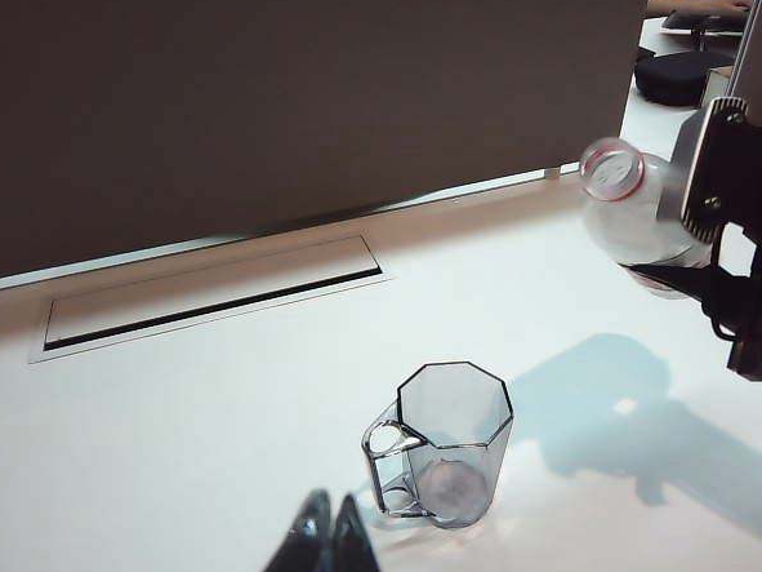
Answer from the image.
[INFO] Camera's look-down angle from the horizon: 37°
